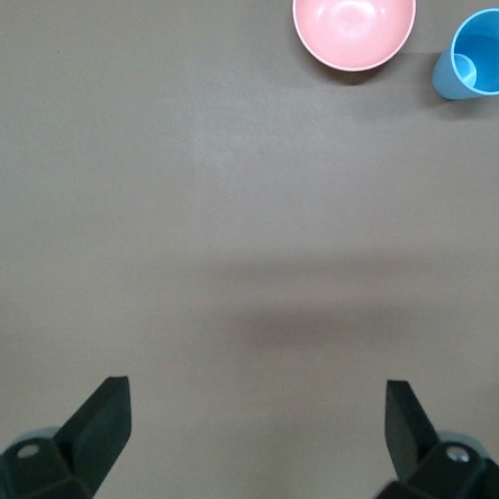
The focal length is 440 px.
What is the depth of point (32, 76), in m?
0.540
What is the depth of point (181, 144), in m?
0.548
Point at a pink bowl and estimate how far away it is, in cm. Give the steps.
Position in the image: (354, 10)
Opposite edges: (293, 15), (415, 15)
Apparent size = 415 - 293 = 122 px
Physical size ≈ 13.5 cm
Depth = focal length × physical size / apparent size = 440 × 13.5 / 122 = 48.7 cm
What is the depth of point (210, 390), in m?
0.586
